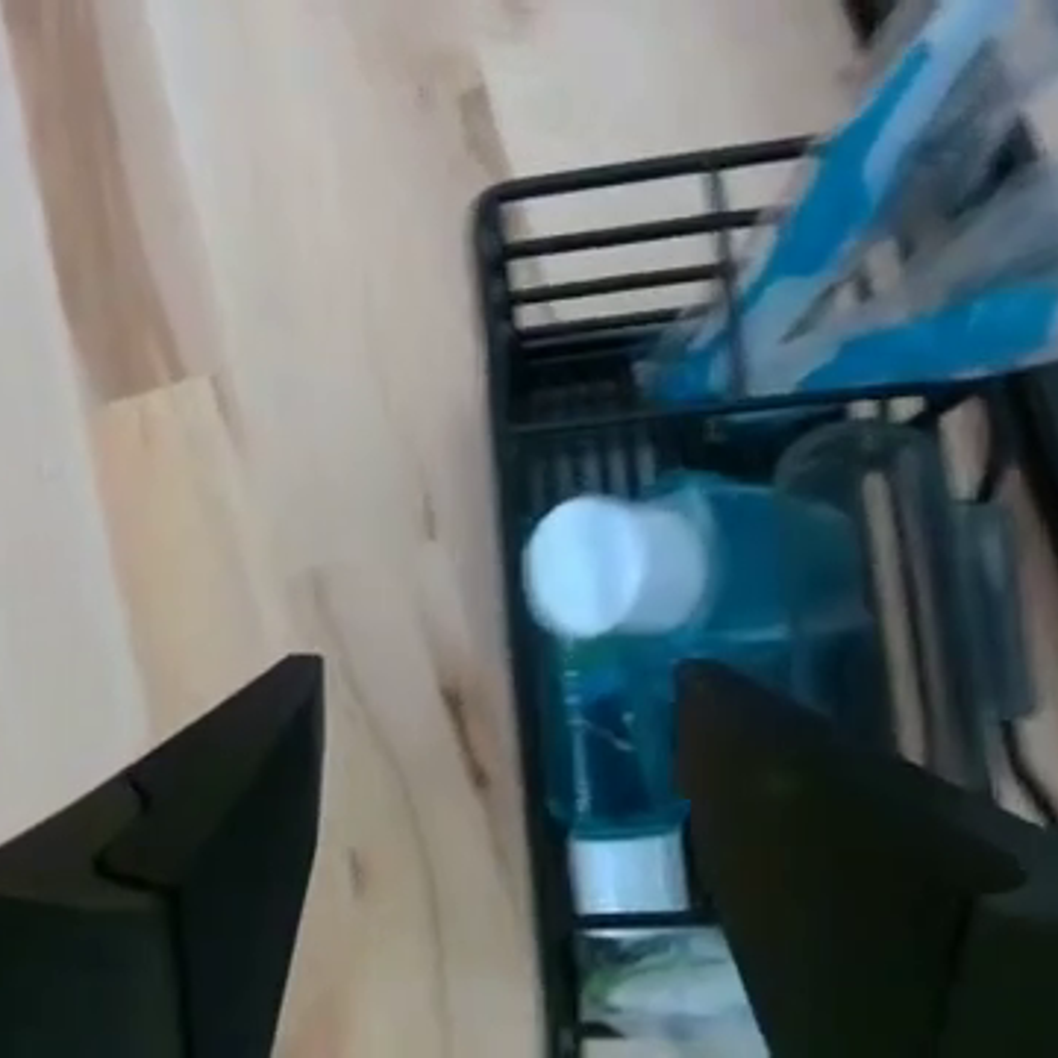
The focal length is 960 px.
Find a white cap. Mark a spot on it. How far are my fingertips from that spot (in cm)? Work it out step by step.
Where the fingertips would meet: at (502, 693), depth: about 10.9 cm
White cap: at (621, 559), depth: about 15.2 cm
Forward = object depth - fingertip depth = 15.2 - 10.9 = 4.3 cm
Right of the fingertips: about 2.3 cm
Down from the fingertips: about -1.4 cm
Total distance = sqrt(forward^2 + right^2 + down^2) = sqrt(4.3^2 + 2.3^2 + (-1.4)^2) = 5.1 cm
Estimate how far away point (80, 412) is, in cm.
26.7
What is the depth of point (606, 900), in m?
0.20
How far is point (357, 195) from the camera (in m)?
0.26
